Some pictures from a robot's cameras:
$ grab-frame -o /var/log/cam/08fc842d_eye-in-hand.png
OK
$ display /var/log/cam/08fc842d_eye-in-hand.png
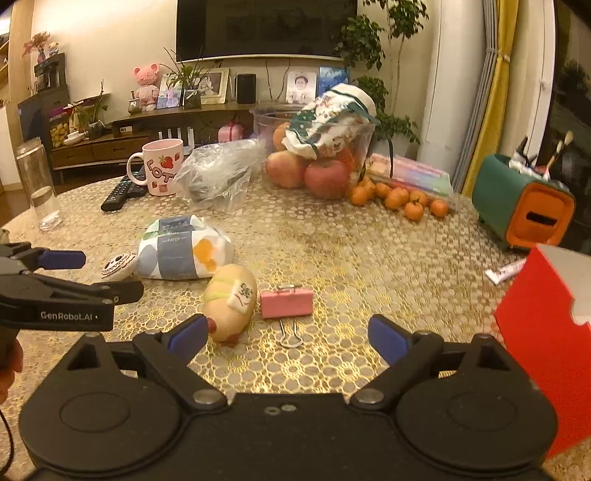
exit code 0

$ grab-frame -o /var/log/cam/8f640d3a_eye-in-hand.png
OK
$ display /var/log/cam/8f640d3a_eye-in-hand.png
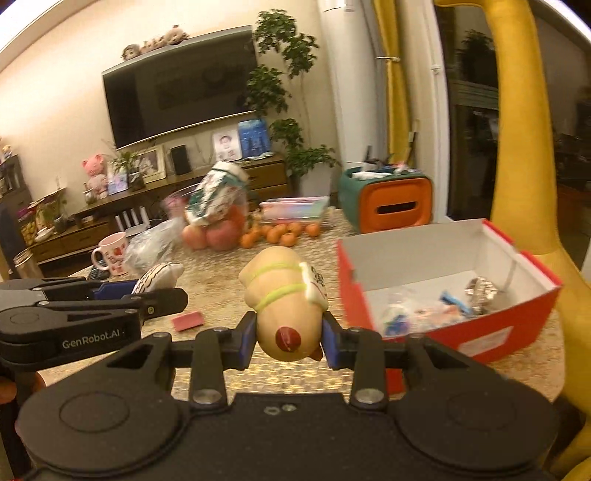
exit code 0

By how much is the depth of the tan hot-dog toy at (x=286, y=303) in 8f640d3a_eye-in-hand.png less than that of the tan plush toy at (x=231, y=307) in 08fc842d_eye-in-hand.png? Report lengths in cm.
9.7
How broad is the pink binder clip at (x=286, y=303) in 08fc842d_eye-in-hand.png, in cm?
3.0
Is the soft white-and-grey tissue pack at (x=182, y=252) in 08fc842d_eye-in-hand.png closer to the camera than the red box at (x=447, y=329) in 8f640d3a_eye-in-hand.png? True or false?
False
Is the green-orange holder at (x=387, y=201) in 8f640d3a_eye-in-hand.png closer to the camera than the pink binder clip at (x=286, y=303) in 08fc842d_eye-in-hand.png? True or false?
False
